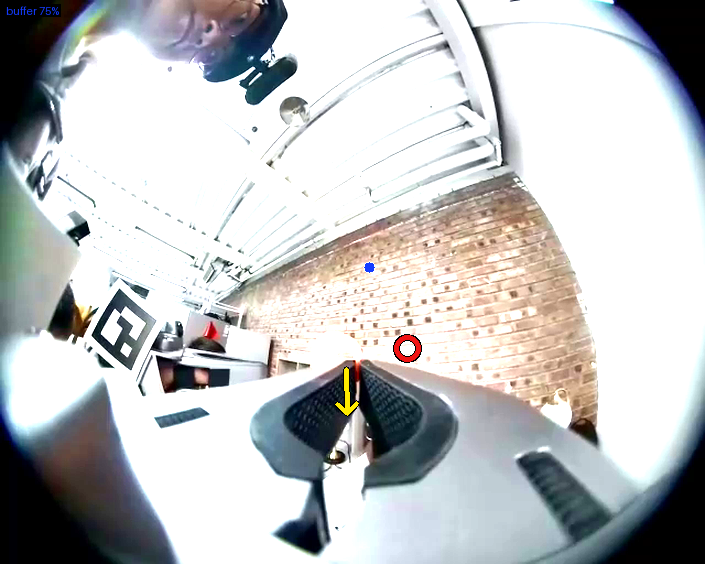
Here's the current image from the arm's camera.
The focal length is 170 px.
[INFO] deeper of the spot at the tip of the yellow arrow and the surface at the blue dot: The surface at the blue dot
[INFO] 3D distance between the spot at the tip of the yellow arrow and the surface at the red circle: 0.965 m
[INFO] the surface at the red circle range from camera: 0.939 m
